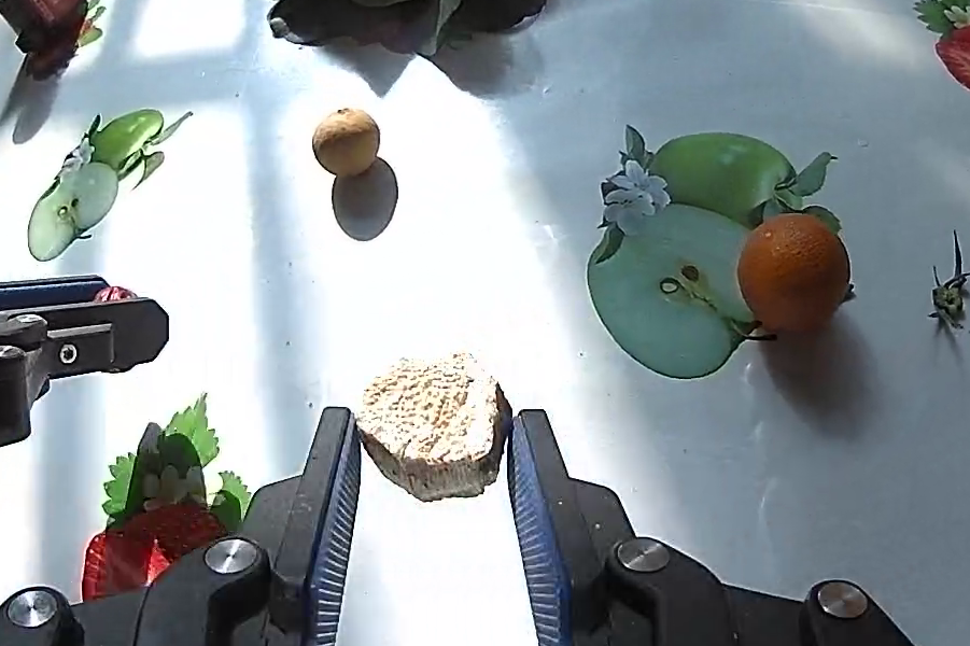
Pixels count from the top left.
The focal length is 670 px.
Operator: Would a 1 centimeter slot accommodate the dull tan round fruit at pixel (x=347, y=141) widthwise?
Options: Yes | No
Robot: No
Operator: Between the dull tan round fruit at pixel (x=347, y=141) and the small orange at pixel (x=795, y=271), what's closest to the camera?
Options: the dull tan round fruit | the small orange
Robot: the small orange
